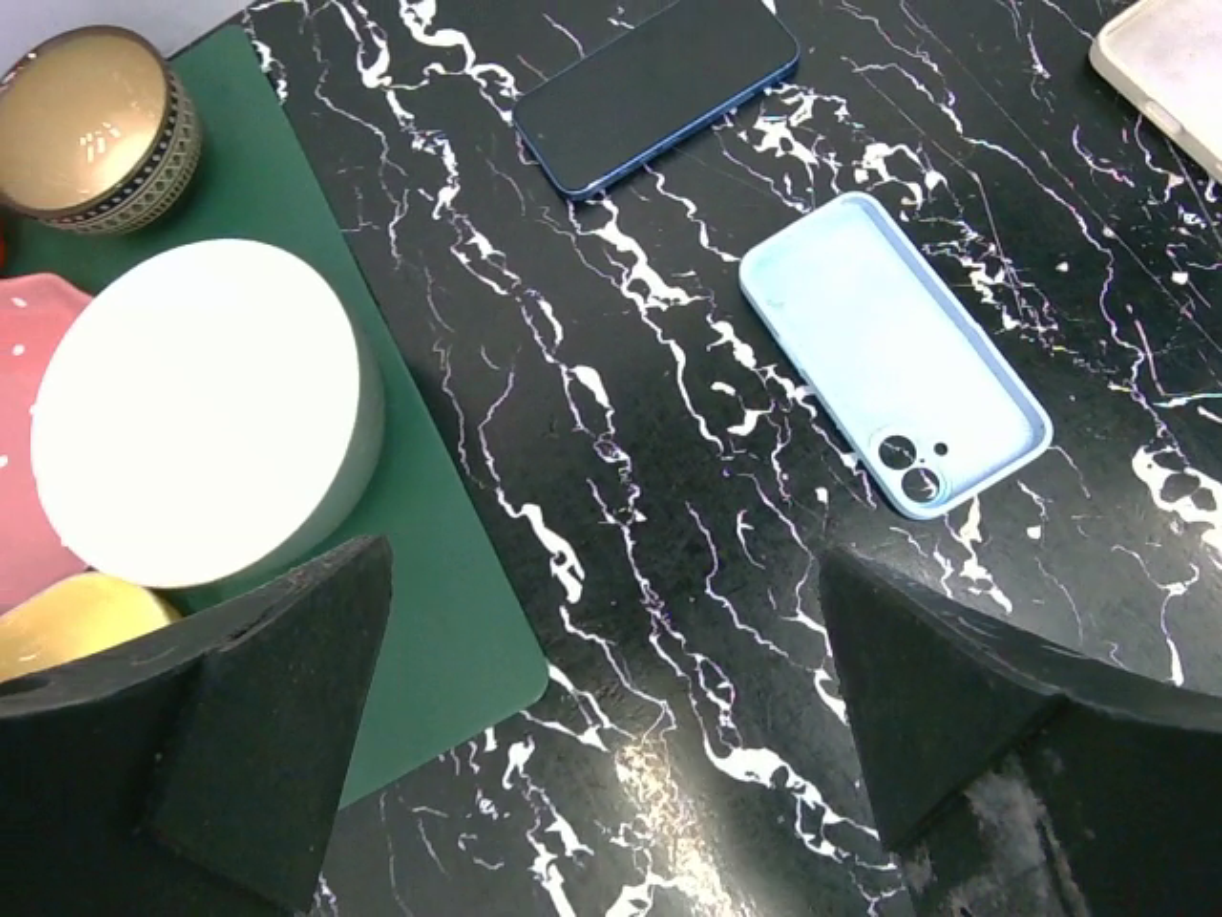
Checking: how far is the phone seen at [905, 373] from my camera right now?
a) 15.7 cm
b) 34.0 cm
b)
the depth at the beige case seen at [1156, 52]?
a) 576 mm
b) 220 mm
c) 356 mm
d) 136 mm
c)
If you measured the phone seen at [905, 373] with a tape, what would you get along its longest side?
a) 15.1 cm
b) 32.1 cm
a)
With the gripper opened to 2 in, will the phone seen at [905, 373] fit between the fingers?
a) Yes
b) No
b)
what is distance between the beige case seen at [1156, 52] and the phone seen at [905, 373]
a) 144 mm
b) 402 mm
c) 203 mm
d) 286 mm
c)
